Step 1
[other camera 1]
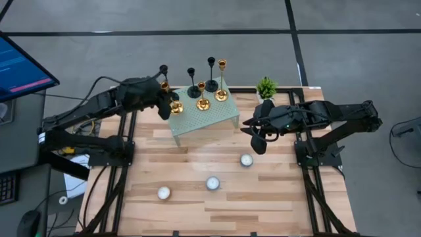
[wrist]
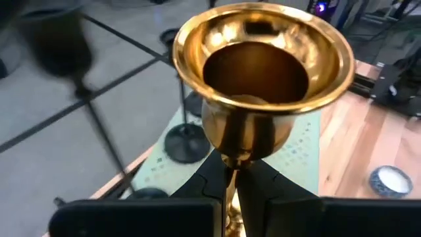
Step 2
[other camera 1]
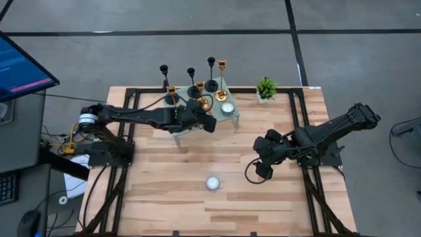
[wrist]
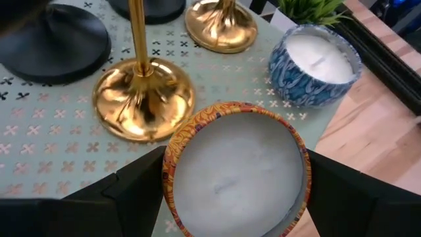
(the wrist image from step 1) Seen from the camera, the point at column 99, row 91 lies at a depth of 6.3 feet.
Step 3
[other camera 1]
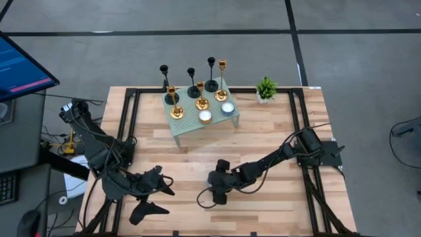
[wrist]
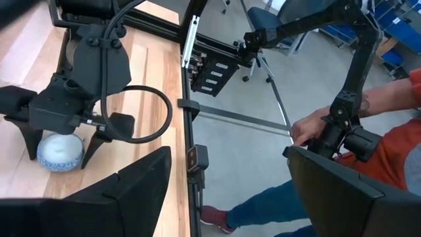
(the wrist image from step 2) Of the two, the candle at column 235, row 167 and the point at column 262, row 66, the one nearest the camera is the candle at column 235, row 167.
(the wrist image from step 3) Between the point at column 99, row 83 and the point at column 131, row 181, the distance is 0.8 feet.
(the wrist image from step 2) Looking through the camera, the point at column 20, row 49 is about 0.4 feet away.
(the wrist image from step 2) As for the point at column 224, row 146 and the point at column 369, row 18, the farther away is the point at column 369, row 18.
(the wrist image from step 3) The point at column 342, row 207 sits 0.2 feet from the camera.
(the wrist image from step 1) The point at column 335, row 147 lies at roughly 1.7 feet from the camera.
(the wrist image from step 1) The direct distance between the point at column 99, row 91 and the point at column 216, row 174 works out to 7.0 feet.
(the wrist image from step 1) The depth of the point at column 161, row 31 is 8.9 feet.
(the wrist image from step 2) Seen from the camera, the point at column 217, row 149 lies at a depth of 0.3 feet.
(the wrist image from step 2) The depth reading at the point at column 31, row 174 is 0.4 feet.
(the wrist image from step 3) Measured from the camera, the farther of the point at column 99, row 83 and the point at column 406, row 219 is the point at column 99, row 83.
